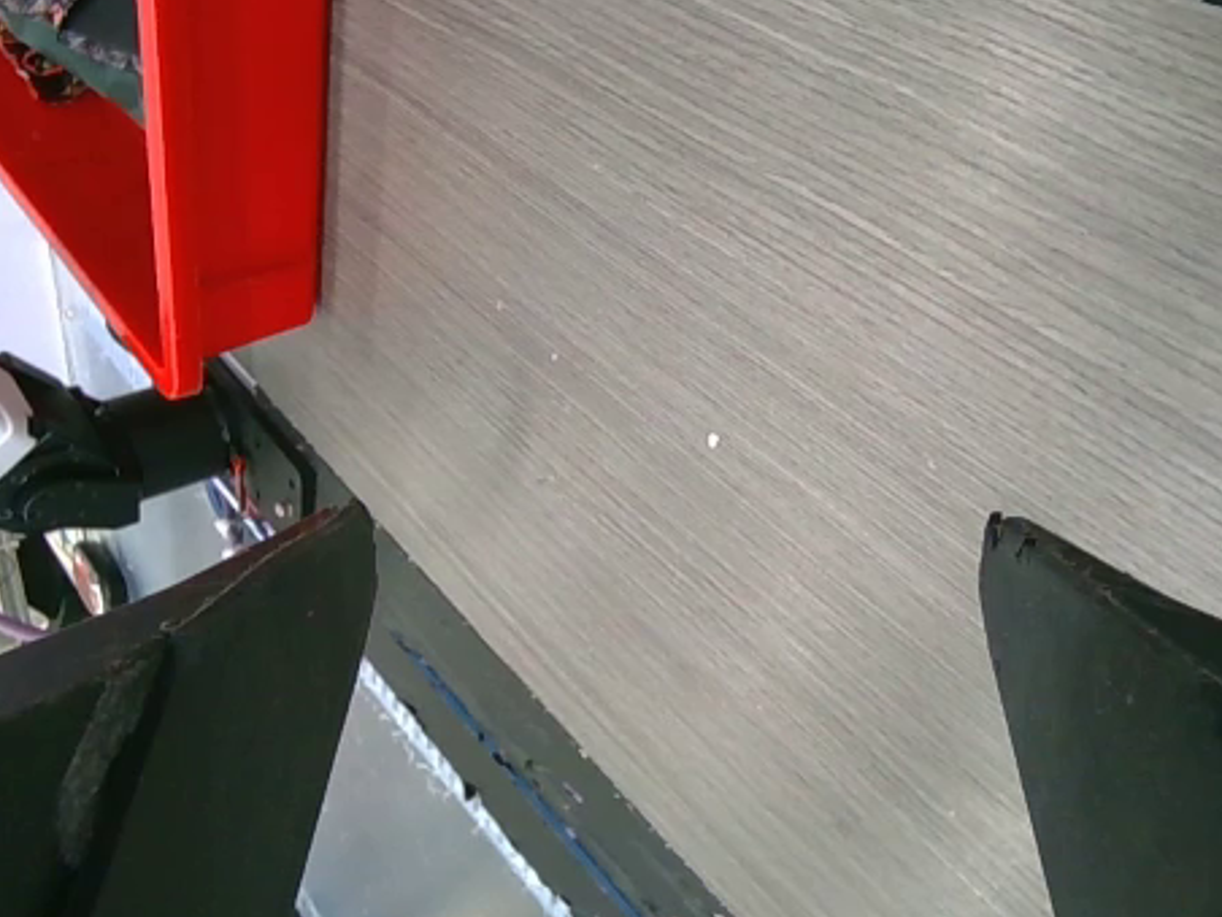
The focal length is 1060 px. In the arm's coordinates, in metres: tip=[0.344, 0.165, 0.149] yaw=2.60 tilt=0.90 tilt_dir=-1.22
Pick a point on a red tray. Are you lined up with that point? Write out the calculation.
Red tray: at (182, 220)
Going straight down, the gripper lands at: (1091, 340)
Offset right in the picture ≈ -0.342 m
Offset up in the picture ≈ -0.010 m (measured in the arm's xy plane; from this camera angle, the point appears above the landing spot)
Picture right, in the arm's axes = (cos(yaw), sin(yaw)) = (cos(2.60), sin(2.60)) = (-0.857, 0.516)
Picture up, in the arm's axes = (-sin(yaw), cos(yaw)) = (-0.516, -0.857)
Move = offset right × picture right + offset up × picture up = -0.342 × (-0.857, 0.516) + (-0.010) × (-0.516, -0.857) = (0.298, -0.168) m
Target = tip + move = (0.344, 0.165) + (0.298, -0.168) = (0.642, -0.003) m
Distance to move = √(0.298² + (-0.168)²) = 0.342 m
Lined up (within 0.02 m)? 0.342 ≥ 0.02, so no
